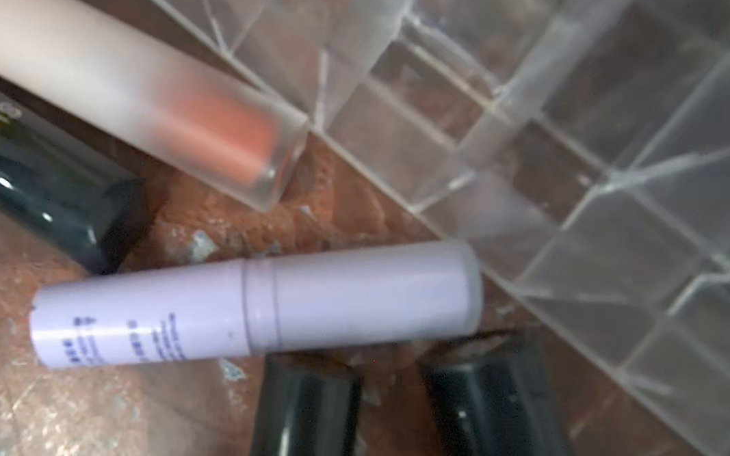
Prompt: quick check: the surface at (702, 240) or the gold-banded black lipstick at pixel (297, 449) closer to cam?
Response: gold-banded black lipstick at pixel (297, 449)

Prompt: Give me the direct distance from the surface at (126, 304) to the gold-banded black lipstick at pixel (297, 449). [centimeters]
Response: 3.9

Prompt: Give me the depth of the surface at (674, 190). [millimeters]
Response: 101

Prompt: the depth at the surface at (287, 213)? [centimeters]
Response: 9.7

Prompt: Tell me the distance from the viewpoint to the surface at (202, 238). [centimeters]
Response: 9.4

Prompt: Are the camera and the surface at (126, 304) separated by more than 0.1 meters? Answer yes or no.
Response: No.

